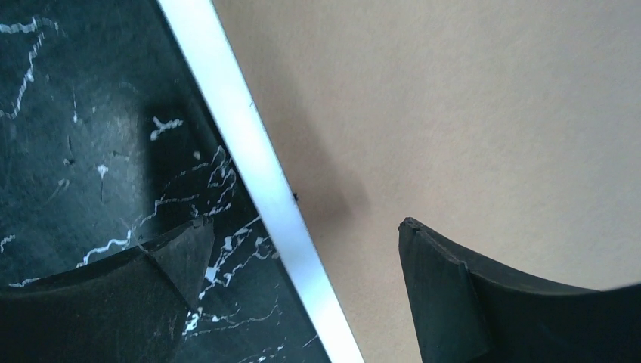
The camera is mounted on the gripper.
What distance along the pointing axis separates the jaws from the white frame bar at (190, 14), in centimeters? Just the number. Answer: 7.0
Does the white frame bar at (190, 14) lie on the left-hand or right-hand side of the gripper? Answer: left
